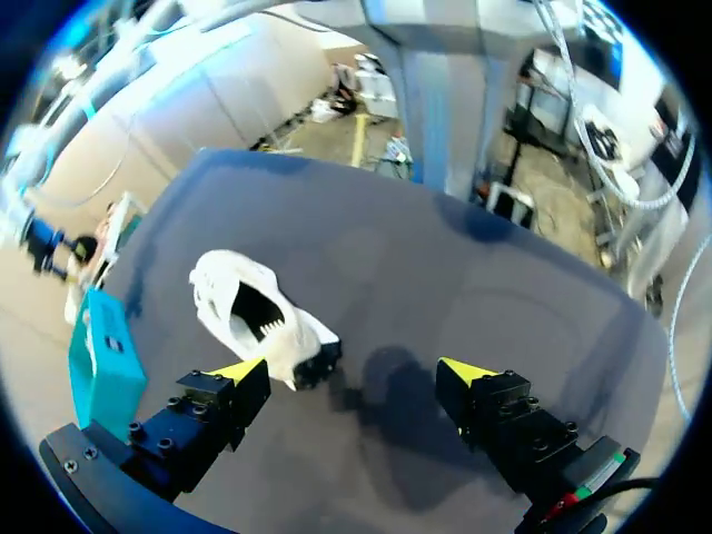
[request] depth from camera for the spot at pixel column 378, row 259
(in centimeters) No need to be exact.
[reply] 34 centimeters
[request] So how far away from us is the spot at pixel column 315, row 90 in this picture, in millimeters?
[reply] 2140 millimeters
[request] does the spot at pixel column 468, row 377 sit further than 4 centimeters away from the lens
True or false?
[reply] true
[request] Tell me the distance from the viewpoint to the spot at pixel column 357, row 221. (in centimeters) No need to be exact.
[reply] 38 centimeters
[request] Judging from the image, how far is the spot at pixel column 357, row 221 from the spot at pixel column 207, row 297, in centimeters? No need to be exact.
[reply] 26 centimeters
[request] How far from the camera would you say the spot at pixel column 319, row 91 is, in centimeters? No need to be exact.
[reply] 220 centimeters
